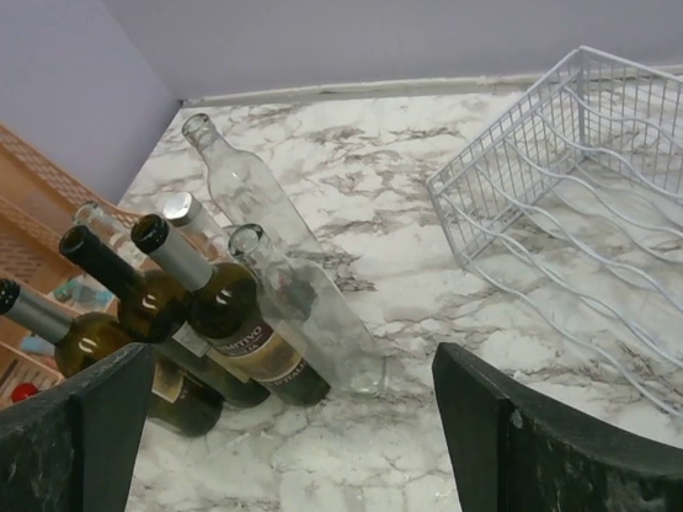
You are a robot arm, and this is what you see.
Would the left arm have the shorter reach to the silver cap at (182, 207), if arms stood at the photo's left and right edges? Yes
Which side of the image has the dark bottle at (153, 309) in it, right or left? Left
Using top-left origin pixel coordinates, which of the silver cap at (182, 207) or the dark bottle at (153, 309) has the maximum vertical coordinate? The dark bottle
